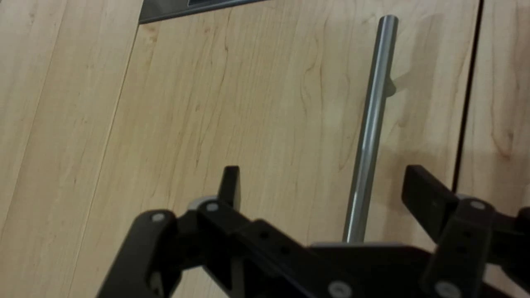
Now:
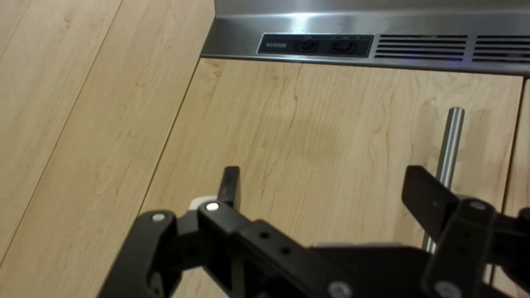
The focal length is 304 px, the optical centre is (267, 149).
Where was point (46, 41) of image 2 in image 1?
[17, 40]
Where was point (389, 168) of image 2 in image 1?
[324, 111]
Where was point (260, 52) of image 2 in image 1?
[191, 3]
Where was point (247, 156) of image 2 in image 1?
[182, 124]
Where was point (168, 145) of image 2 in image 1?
[114, 125]
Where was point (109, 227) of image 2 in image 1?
[70, 217]
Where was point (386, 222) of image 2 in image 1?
[321, 177]
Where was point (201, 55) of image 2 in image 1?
[139, 22]
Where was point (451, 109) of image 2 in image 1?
[380, 21]
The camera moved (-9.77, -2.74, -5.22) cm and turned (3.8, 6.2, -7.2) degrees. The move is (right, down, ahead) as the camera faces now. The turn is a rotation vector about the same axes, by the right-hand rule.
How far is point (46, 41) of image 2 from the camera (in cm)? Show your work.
Same point in image 1: (17, 40)
Lens distortion: small
Corrected for the turn = (17, 40) rotated by (-3.8, -6.2, 7.2) degrees = (-20, 18)
Disparity in x = -20 - 46 = -66 px
Pixels from centre = -20 - 267 = -287 px
Depth = (focal length · move right - pixels from centre · move ahead) / disparity = (304 · (-9.77) - (-287) · (-5.22)) / (-66) = (-2970.08 - 1498.14) / (-66) = -4468.22 / (-66) = 67.7 cm
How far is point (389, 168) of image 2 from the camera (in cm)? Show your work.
Same point in image 1: (324, 111)
Lens distortion: small
Corrected for the turn = (324, 111) rotated by (-3.8, -6.2, 7.2) degrees = (293, 137)
Disparity in x = 293 - 389 = -96 px
Pixels from centre = 293 - 267 = 26 px
Depth = (focal length · move right - pixels from centre · move ahead) / disparity = (304 · (-9.77) - 26 · (-5.22)) / (-96) = (-2970.08 - (-135.72)) / (-96) = -2834.36 / (-96) = 29.5 cm
